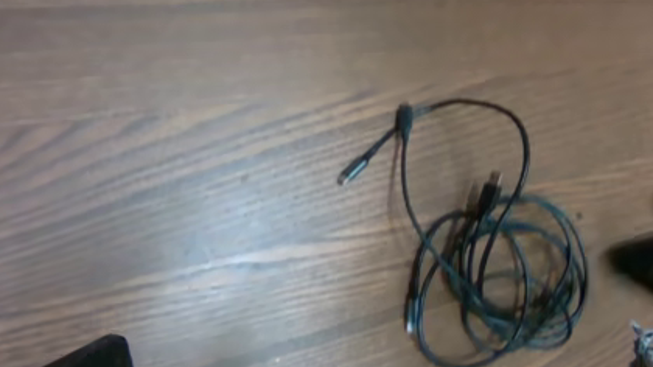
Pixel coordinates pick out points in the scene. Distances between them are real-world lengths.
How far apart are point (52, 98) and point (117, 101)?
1.66 inches

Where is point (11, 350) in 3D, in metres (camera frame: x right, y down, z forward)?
(-0.200, 0.108, 0.347)

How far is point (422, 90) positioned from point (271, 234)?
0.202 m

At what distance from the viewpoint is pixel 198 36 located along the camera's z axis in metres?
0.430

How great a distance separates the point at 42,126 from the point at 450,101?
1.120ft

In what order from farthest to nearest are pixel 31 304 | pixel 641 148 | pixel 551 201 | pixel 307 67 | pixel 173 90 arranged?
pixel 641 148, pixel 551 201, pixel 307 67, pixel 173 90, pixel 31 304

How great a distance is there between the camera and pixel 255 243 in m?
0.407

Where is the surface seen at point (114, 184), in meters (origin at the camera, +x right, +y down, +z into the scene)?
(-0.152, 0.001, 0.387)

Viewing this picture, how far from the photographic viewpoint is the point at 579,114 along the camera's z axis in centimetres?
54.0

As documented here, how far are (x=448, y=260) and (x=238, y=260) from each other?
0.610ft

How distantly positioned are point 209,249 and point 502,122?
0.313 meters

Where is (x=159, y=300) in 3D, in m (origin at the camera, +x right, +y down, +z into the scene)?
(-0.118, 0.084, 0.378)

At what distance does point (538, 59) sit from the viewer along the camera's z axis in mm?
539

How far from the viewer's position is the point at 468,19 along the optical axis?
52.1cm

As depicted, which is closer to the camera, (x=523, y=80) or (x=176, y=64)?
(x=176, y=64)

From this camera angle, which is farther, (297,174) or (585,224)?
(585,224)

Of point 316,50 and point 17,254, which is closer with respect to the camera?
point 17,254

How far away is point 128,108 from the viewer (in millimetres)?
402

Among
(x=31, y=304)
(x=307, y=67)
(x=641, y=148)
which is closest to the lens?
(x=31, y=304)

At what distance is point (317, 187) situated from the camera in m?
0.431

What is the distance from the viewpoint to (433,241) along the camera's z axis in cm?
45.2

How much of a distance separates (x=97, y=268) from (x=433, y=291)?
10.46 inches

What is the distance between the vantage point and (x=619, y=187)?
1.757 feet
